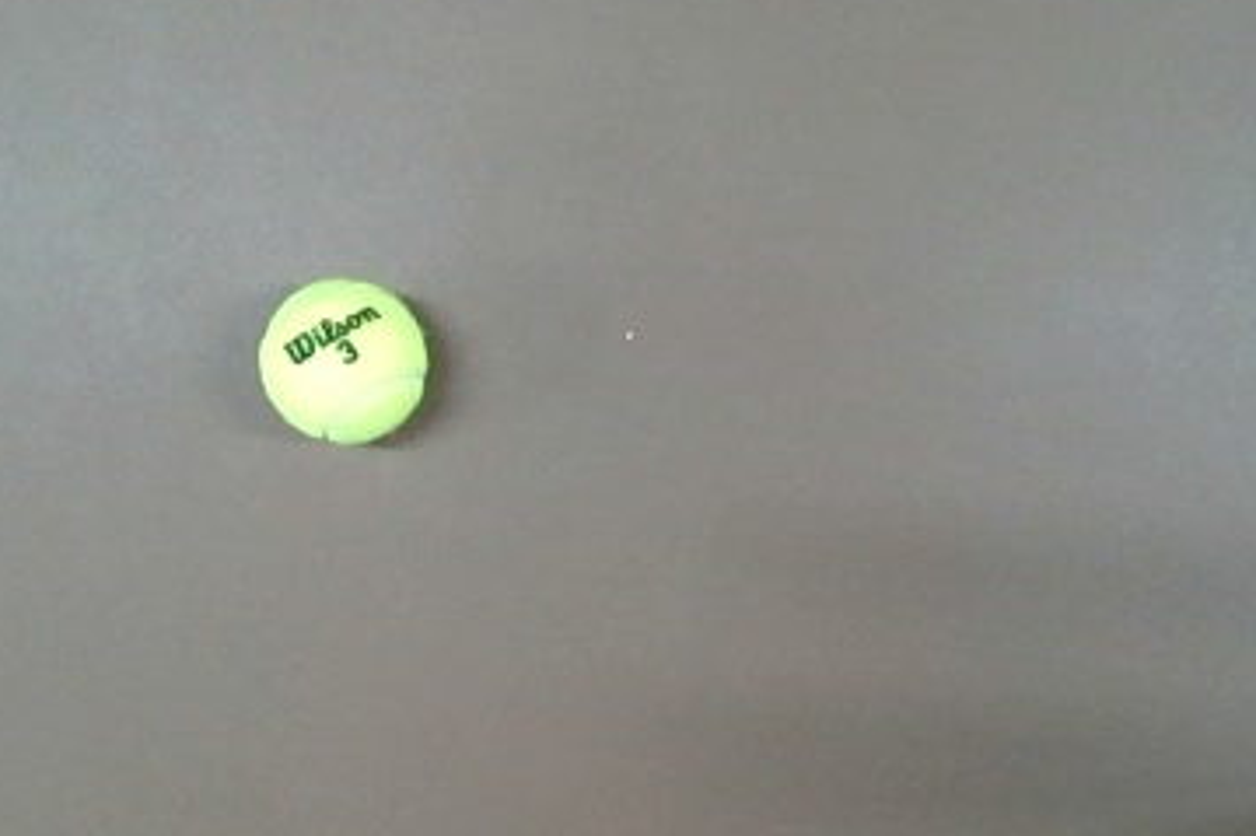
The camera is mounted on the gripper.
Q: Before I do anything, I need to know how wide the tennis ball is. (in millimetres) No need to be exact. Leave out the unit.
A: 68
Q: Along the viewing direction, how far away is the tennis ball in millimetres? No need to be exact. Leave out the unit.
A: 544
